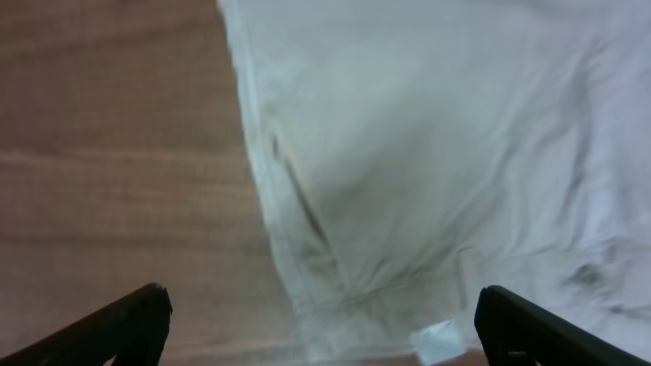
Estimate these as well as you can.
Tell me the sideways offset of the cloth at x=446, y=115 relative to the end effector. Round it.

Something like 9 centimeters right.

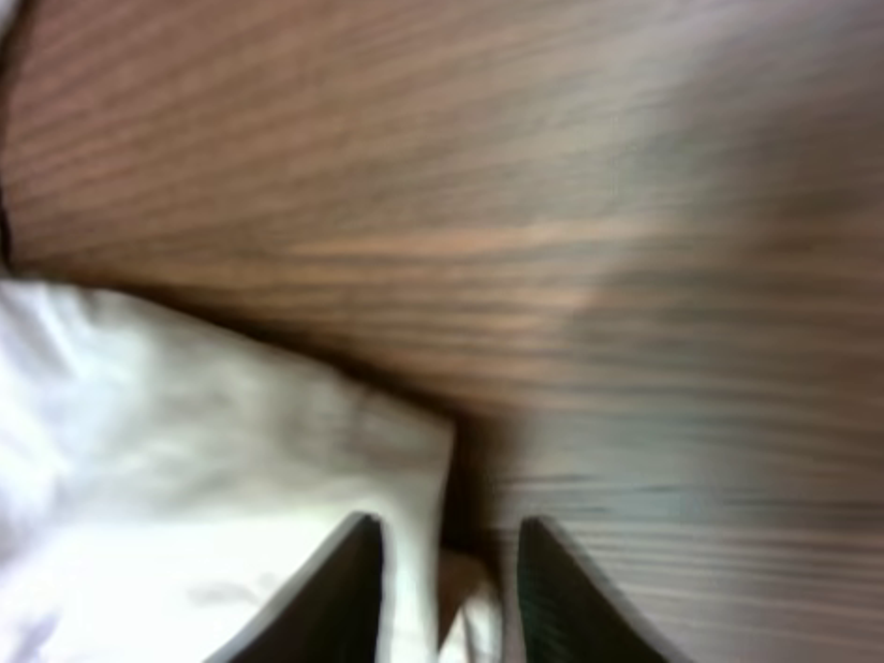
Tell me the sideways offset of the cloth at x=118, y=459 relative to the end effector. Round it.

Something like 11 centimeters left.

